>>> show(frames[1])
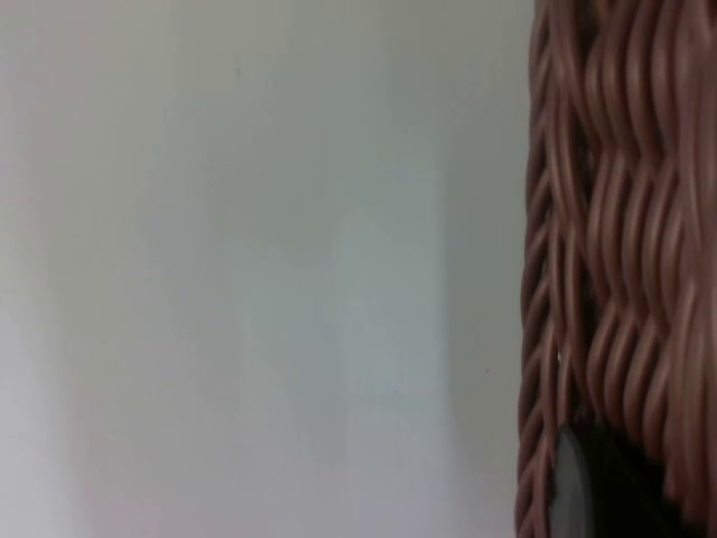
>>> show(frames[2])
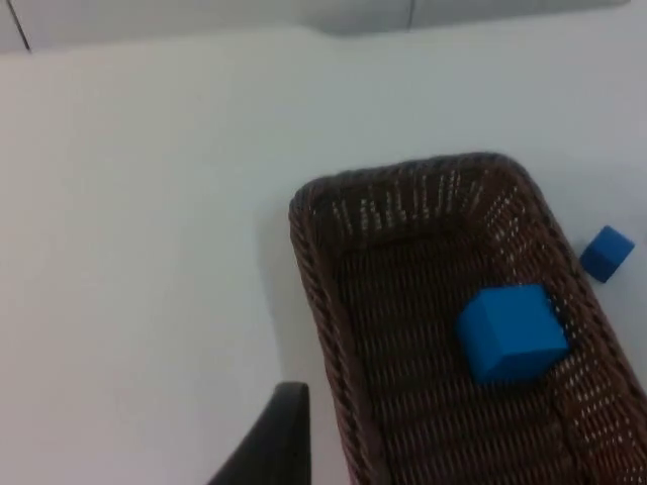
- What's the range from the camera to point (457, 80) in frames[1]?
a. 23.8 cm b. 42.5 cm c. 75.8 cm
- a
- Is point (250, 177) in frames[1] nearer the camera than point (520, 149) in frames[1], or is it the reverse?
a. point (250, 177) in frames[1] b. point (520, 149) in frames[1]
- a
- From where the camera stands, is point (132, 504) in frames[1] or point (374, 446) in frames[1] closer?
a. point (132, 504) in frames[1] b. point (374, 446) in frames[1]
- a
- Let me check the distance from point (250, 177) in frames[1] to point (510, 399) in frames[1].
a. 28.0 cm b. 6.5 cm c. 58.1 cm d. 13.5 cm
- d
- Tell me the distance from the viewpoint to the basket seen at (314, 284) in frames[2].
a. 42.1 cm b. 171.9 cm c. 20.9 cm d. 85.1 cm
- a
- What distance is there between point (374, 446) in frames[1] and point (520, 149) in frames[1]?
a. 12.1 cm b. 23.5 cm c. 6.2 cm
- a
